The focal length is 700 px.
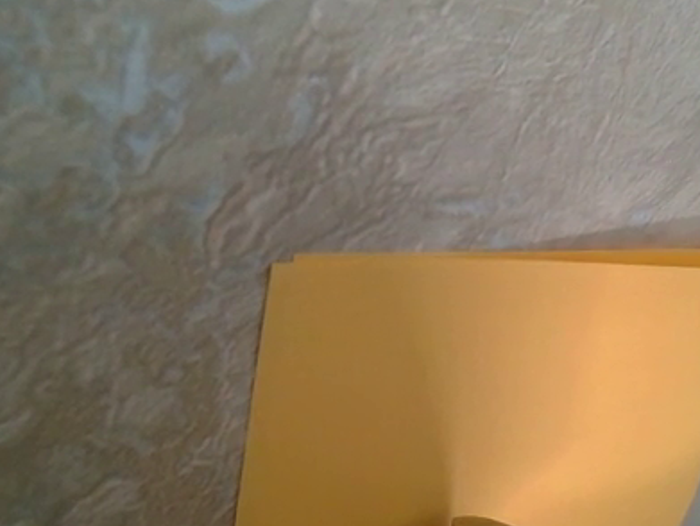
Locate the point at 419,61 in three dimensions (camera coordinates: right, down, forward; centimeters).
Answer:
(0.6, -1.8, 6.3)

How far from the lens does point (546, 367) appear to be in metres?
0.090

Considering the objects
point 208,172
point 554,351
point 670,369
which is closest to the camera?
point 208,172

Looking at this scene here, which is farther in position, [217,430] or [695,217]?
[695,217]

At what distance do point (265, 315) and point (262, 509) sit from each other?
0.072 feet

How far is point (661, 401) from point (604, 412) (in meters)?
0.017

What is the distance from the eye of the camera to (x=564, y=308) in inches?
3.45

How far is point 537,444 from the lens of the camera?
0.316 ft

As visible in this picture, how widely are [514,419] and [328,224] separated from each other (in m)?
0.043

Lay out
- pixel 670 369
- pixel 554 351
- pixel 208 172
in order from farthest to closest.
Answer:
pixel 670 369
pixel 554 351
pixel 208 172

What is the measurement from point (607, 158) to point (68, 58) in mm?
61

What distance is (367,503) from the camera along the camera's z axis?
8.0cm

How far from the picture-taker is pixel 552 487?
103mm

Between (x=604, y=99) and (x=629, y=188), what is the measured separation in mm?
15

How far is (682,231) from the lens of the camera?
100 mm

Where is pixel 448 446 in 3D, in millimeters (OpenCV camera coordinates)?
(12, 23, 85)

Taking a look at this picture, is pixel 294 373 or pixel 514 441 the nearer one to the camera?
pixel 294 373

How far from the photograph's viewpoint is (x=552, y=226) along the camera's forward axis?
82 mm

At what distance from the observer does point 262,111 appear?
0.057 m

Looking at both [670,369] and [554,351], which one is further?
[670,369]

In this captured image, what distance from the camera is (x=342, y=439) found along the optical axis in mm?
74

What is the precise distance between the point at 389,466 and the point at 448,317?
19 mm

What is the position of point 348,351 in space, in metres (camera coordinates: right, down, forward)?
(0.000, 0.009, 0.070)
